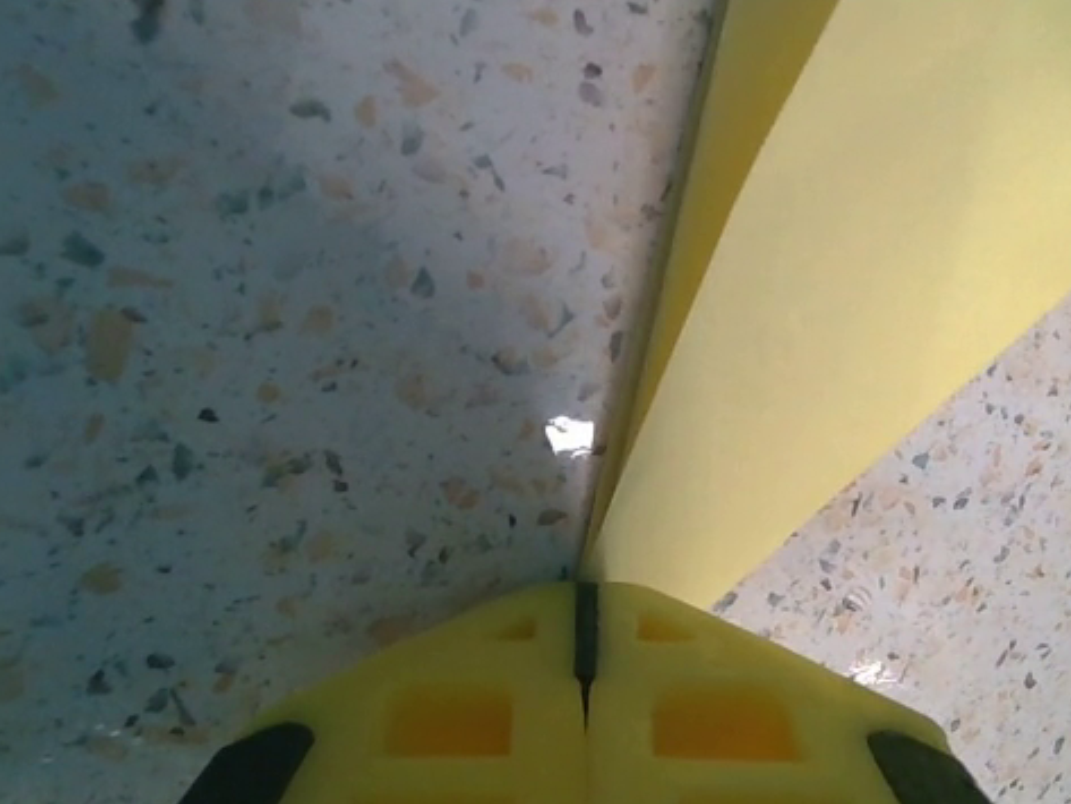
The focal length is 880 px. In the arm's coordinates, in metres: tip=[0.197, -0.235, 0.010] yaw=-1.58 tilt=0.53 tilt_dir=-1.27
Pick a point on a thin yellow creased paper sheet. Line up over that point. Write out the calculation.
Thin yellow creased paper sheet: pixel (965, 50)
Going straight down, the gripper lands at: (577, 621)
Offset right in the picture ≈ 0.043 m
Offset up in the picture ≈ 0.058 m
Picture right, in the arm's axes = (cos(yaw), sin(yaw)) = (cos(-1.58), sin(-1.58)) = (-0.009, -1.000)
Picture up, in the arm's axes = (-sin(yaw), cos(yaw)) = (1.000, -0.009)
Move = offset right · picture right + offset up · picture up = 0.043 · (-0.009, -1.000) + 0.058 · (1.000, -0.009) = (0.058, -0.044) m
Goal = tip + move = (0.197, -0.235) + (0.058, -0.044) = (0.255, -0.279) m
Length of the move = √(0.058² + (-0.044)²) = 0.073 m
Lined up to begin with (within 0.02 m)? 0.073 ≥ 0.02, so no
